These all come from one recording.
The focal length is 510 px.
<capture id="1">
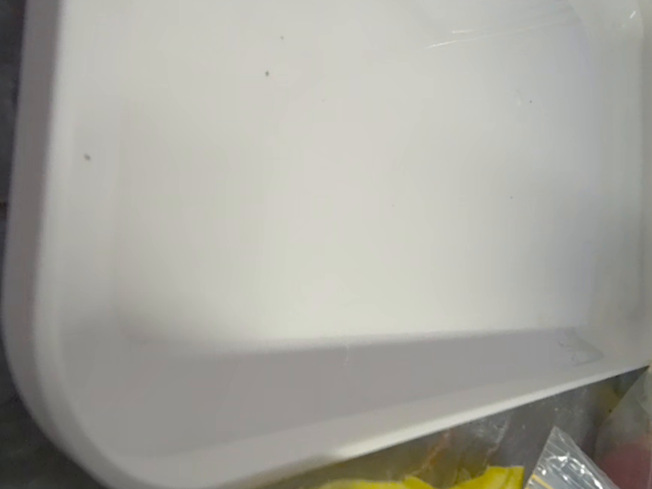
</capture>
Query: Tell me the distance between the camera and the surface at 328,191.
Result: 124mm
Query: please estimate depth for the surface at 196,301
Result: 97mm
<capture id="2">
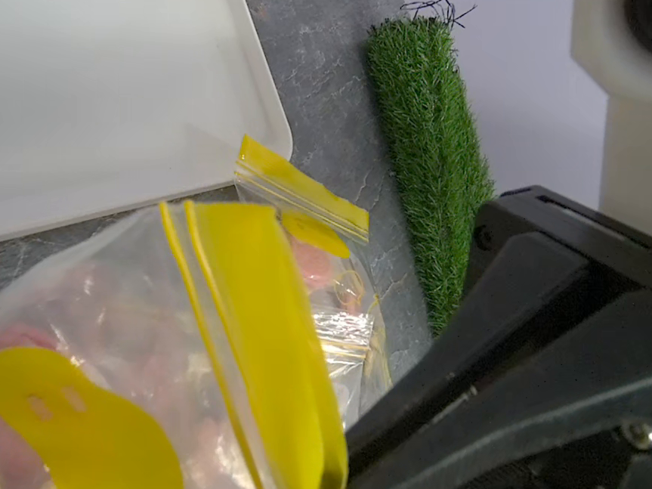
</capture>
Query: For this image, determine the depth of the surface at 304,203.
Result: 381mm
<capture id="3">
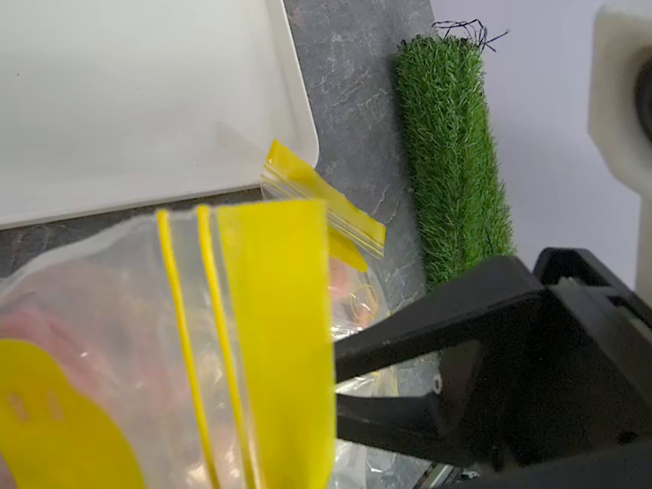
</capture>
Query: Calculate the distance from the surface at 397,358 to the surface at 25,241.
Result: 193mm
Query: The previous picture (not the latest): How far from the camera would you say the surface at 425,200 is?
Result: 520mm
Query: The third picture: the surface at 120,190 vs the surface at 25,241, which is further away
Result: the surface at 120,190
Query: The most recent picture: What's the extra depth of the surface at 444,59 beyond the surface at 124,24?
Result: 230mm
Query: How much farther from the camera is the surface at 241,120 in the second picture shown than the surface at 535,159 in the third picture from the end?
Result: 149mm
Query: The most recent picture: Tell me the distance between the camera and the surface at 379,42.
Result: 546mm
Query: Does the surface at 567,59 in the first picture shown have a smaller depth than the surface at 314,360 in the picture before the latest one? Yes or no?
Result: no
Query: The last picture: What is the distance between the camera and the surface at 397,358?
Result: 129mm
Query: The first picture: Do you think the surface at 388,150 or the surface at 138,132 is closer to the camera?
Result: the surface at 138,132
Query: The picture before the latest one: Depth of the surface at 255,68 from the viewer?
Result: 391mm
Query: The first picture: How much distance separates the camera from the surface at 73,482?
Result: 84mm
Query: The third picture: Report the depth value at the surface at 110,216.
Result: 267mm
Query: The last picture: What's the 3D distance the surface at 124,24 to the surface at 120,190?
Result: 95mm
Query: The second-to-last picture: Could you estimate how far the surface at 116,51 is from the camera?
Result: 308mm
